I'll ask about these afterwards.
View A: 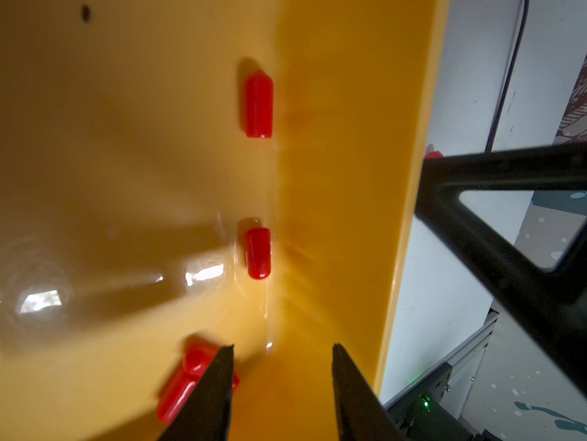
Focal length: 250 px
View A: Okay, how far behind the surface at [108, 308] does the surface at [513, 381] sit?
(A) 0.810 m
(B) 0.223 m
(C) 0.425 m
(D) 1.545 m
(C) 0.425 m
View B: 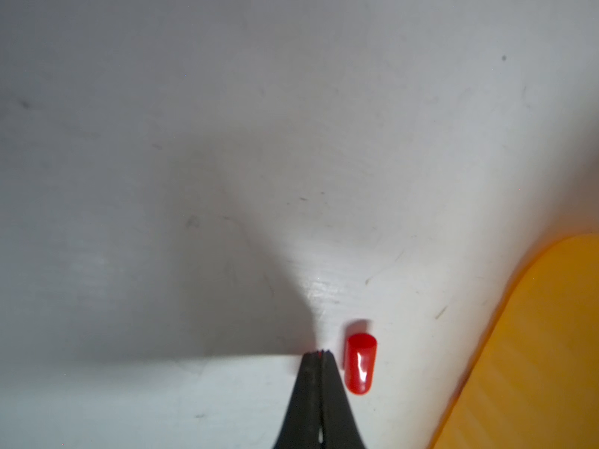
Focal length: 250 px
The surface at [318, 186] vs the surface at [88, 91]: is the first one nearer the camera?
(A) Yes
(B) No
(B) No
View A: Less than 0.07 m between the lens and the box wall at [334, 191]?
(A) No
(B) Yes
(A) No
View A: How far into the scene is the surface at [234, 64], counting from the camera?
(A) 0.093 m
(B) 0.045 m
(A) 0.093 m
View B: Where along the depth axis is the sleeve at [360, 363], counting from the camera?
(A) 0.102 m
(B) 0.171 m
(A) 0.102 m
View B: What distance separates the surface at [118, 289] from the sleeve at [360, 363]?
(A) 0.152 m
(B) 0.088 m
(B) 0.088 m
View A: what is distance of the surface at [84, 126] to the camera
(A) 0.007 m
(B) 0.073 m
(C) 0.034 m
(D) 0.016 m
(B) 0.073 m
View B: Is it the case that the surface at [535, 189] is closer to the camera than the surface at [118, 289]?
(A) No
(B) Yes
(A) No
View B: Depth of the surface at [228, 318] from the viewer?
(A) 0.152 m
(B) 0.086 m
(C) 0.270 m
(B) 0.086 m
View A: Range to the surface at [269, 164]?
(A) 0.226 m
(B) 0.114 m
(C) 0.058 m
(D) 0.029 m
(B) 0.114 m
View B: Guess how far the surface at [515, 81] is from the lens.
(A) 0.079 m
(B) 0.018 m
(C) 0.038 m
(A) 0.079 m
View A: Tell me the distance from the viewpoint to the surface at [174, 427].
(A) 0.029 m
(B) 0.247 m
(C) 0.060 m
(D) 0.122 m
(C) 0.060 m
